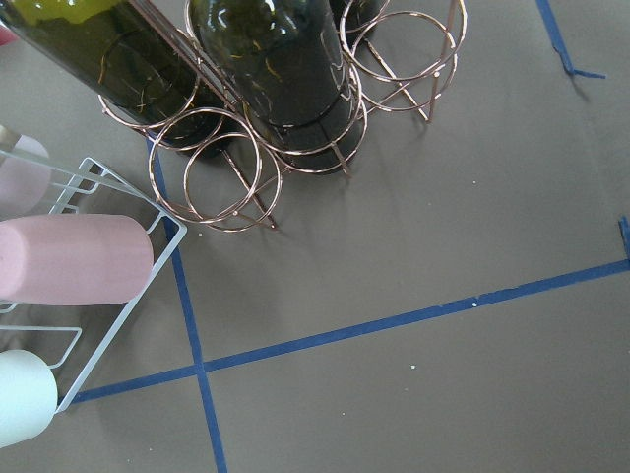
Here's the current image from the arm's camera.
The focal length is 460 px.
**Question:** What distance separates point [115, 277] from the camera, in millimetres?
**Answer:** 353 millimetres

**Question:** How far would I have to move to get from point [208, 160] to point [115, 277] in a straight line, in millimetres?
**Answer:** 155 millimetres

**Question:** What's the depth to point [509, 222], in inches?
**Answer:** 15.9 inches

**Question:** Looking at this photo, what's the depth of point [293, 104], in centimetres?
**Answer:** 29.6 centimetres

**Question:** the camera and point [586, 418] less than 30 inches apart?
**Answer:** Yes

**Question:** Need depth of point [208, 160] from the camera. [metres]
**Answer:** 0.454 metres

